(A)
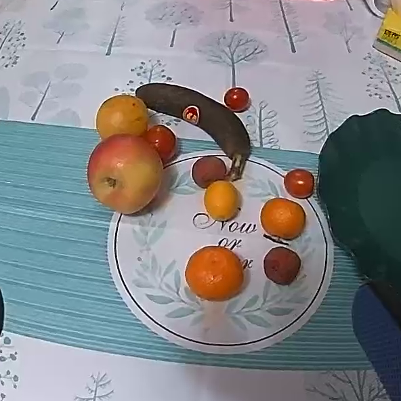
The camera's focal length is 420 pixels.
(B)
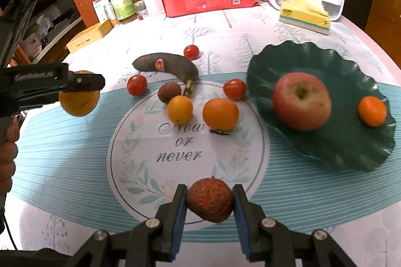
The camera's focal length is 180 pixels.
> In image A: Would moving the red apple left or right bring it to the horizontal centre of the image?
right
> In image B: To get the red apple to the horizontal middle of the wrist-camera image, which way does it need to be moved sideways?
left
